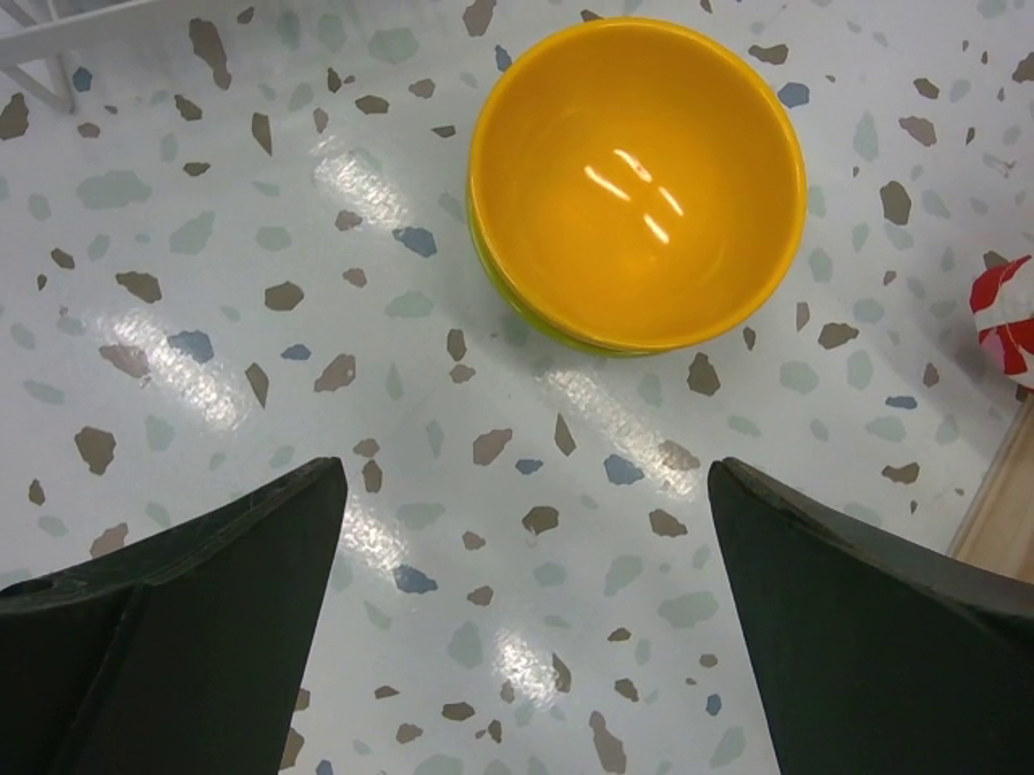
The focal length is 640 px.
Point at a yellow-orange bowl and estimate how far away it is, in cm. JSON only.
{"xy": [637, 186], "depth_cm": 24.9}
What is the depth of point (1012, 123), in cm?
30.8
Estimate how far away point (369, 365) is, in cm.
27.0
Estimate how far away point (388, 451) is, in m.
0.271
